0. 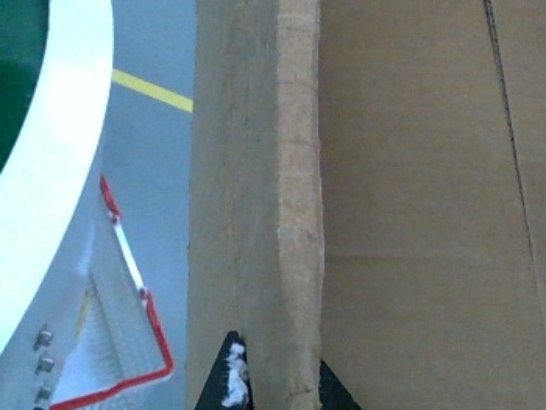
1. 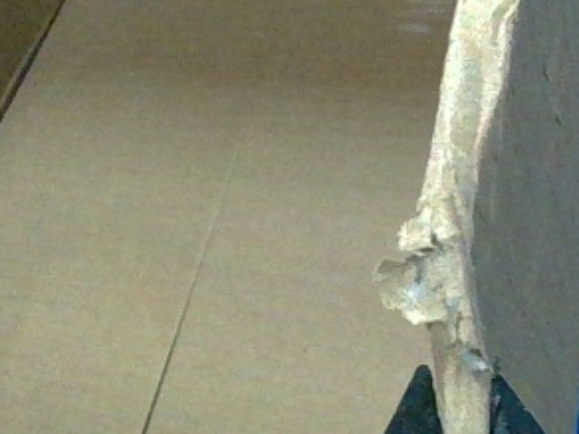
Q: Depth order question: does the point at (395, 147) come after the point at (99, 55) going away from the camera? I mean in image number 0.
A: nope
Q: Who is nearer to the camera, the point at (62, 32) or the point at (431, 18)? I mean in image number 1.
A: the point at (431, 18)
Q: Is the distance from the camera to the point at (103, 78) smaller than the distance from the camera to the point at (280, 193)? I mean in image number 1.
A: nope
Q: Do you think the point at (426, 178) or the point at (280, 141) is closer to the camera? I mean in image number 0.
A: the point at (280, 141)
